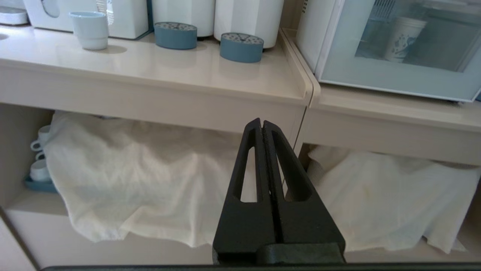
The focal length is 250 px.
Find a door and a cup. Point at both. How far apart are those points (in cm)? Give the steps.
Door: at (375, 77), depth ≈ 55.8 cm
Cup: at (404, 39), depth ≈ 60.6 cm
Gap across the image ≈ 14.7 cm
Depth gap = 60.6 - 55.8 = 4.8 cm
Straight-line distance = sqrt(gap across the image^2 + depth gap^2) = sqrt(14.7^2 + 4.8^2) = 15.5 cm
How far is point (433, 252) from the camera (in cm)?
82.4
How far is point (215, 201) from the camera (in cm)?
78.1
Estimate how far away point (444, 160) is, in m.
0.571
